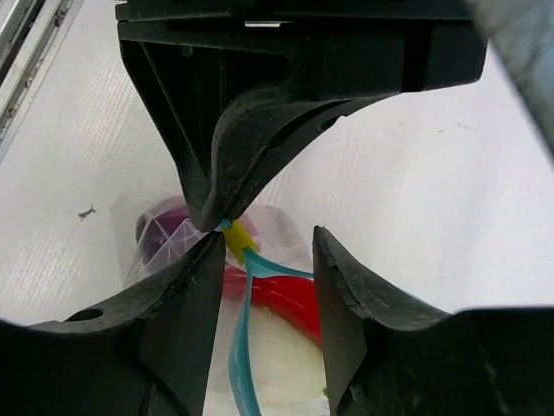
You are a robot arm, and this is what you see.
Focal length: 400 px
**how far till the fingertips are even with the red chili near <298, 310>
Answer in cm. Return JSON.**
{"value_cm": 3.8}

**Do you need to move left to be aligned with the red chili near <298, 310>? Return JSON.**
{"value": false}

